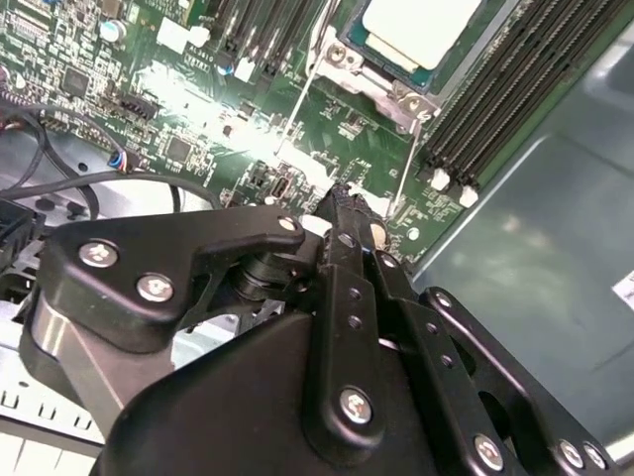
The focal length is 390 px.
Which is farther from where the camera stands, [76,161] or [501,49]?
[76,161]

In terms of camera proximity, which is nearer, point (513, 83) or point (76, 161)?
point (513, 83)

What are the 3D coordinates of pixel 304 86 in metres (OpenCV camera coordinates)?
(-0.005, -0.076, 0.200)

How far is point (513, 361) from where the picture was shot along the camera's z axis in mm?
104

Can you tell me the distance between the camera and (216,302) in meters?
0.102

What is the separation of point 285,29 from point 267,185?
8.3cm

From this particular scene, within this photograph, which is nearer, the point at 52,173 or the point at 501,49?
the point at 501,49

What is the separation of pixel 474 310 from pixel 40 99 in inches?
9.81

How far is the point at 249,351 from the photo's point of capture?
7.0 cm

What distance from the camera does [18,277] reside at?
20.3 cm

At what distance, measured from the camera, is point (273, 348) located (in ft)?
0.242

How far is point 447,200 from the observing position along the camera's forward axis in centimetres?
23.6

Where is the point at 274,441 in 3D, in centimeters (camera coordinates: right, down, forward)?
(-0.6, 3.0, 5.7)

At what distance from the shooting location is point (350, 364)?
7.0 cm

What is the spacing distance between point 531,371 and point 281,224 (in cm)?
11.8

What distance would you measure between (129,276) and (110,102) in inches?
6.78

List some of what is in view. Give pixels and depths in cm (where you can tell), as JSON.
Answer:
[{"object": "thin wire locking lever", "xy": [408, 164]}, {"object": "cpu cover", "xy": [388, 94], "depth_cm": 19.5}]

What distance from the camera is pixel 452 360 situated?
86 mm
